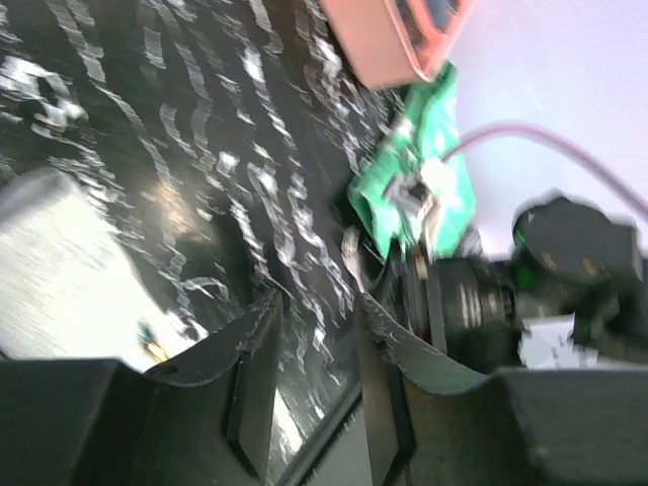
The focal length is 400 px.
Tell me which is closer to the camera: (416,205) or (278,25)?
(416,205)

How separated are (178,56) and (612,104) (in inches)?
24.68

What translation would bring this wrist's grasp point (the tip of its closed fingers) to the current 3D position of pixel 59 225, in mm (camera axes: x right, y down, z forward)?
(-147, -31, 69)

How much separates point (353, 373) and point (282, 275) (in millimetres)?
173

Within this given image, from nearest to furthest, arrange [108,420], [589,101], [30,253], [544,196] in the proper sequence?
[108,420] < [30,253] < [589,101] < [544,196]

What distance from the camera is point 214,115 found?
1.118ft

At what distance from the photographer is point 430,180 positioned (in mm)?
315

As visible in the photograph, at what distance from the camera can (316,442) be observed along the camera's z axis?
1.431 ft

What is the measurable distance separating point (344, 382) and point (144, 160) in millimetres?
330

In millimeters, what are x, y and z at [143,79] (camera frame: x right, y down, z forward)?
(-137, -126, 294)

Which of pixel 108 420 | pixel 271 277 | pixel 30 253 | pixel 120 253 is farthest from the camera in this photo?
pixel 271 277

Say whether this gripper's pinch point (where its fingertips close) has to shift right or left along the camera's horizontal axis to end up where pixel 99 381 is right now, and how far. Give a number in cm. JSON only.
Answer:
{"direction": "left", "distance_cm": 1.7}

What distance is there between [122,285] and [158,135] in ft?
0.40

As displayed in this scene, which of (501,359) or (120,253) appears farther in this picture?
(501,359)

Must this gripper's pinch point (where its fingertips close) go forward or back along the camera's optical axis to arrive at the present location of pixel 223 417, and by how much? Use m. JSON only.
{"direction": "back", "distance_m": 0.096}

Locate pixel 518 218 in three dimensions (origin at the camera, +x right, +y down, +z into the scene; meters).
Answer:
(0.135, -0.020, 0.273)

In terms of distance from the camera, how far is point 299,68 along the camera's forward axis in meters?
0.42

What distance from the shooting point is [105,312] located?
24.1 cm

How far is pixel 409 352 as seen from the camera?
85mm

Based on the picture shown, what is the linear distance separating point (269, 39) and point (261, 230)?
7.56 inches

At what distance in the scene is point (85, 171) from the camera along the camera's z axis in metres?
0.26

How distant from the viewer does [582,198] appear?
686 millimetres

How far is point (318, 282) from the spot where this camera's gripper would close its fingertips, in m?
0.29

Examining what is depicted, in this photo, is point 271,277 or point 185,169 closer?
point 185,169

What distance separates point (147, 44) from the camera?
29.7 centimetres

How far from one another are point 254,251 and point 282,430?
0.18 meters

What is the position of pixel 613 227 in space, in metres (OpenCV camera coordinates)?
(0.184, -0.012, 0.250)
